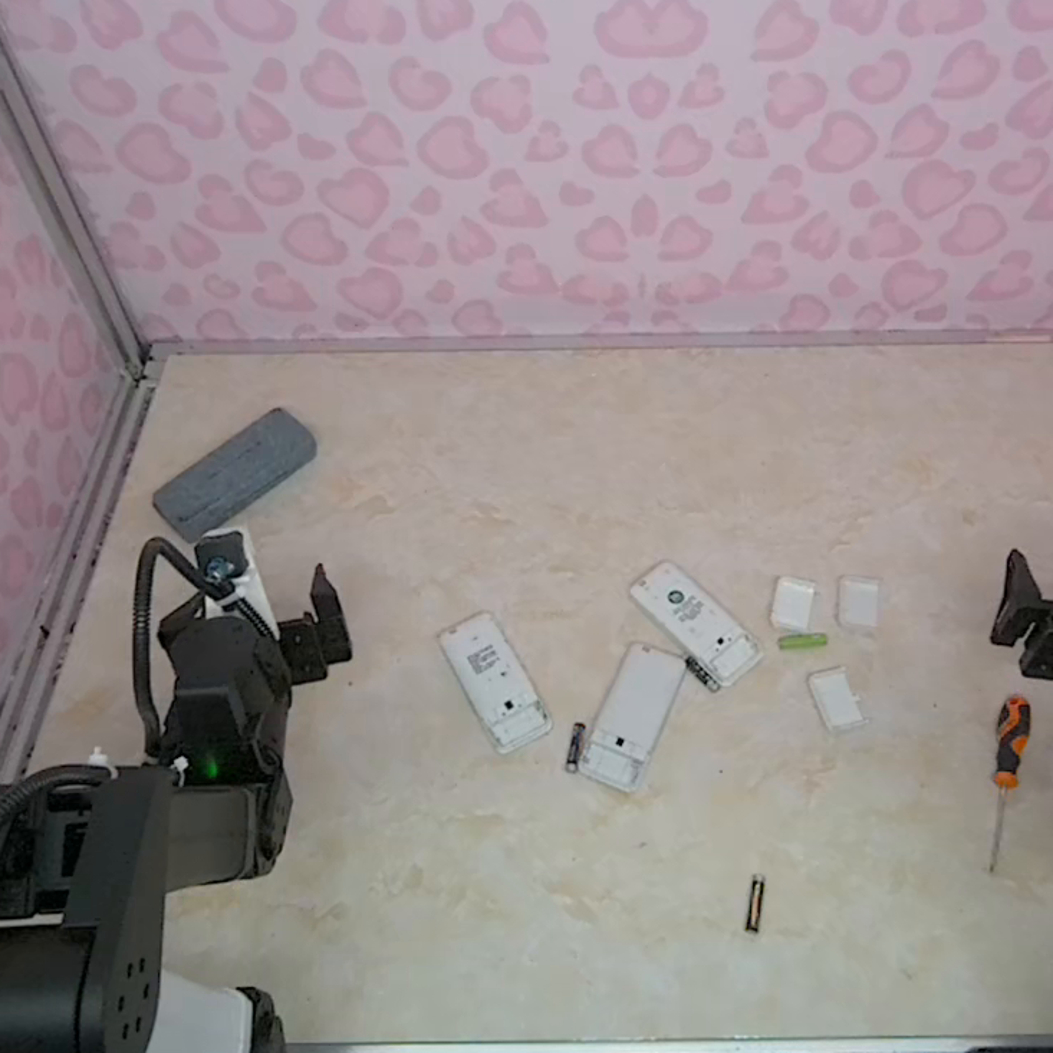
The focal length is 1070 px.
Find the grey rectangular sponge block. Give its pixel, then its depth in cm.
(266, 454), 108.9 cm
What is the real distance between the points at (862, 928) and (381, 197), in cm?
80.7
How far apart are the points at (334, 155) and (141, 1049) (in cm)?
82.2
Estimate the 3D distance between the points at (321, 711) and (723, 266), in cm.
62.6
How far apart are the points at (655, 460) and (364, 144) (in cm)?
43.6
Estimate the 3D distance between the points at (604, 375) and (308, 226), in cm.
35.6
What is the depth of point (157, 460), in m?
1.124
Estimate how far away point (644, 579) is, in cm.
101.7
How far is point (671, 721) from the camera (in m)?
0.939
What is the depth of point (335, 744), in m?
0.933
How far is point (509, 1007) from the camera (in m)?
0.798
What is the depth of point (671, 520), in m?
1.083
